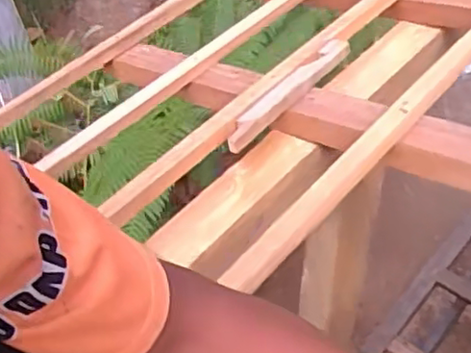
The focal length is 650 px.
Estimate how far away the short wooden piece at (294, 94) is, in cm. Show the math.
Opposite edges: (227, 145), (346, 41)
Physical span ≈ 22.8 cm
Span in the image = sqrt((346 - 227)^2 + (145 - 41)^2) = 158 px
Distance = focal length * physical span / span in the image = 650 * 22.8 / 158 = 93.8 cm
